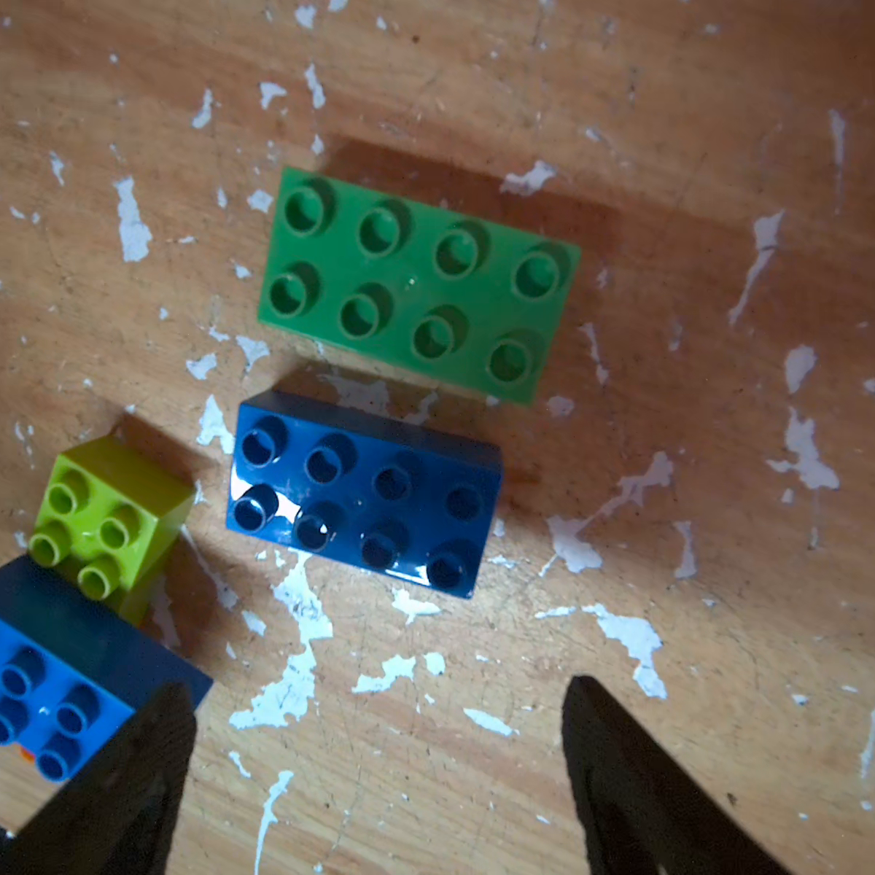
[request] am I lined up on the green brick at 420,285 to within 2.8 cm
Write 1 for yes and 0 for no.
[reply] 0
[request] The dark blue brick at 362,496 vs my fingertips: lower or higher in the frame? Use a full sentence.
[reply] The dark blue brick at 362,496 is higher in the frame.
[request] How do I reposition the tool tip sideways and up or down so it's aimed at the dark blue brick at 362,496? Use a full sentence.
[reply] Relative to where the gripper currently aims, the dark blue brick at 362,496 lies 0.6 cm left and 2.3 cm up.
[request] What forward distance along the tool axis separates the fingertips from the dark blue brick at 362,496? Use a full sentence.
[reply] Along the gripper's pointing direction, the dark blue brick at 362,496 lies ahead of the fingertips by 3.3 cm.
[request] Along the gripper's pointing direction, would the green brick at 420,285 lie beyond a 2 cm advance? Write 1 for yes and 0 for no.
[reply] 1
